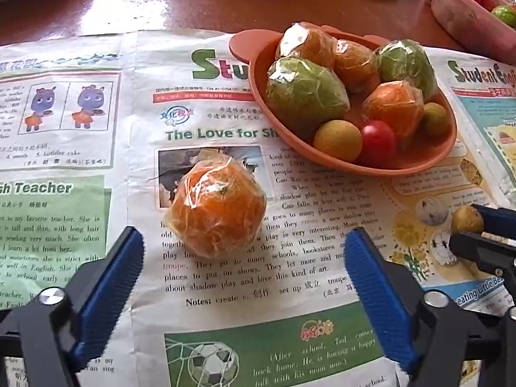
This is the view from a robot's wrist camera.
Does the plastic-wrapped orange at x=216, y=211 have a width larger than 2 cm? Yes.
Find the depth of the green fruit at x=503, y=12. Use centimeters. Number only. 30.5
Which of the newspaper or the orange bowl is the shorter distance from the camera? newspaper
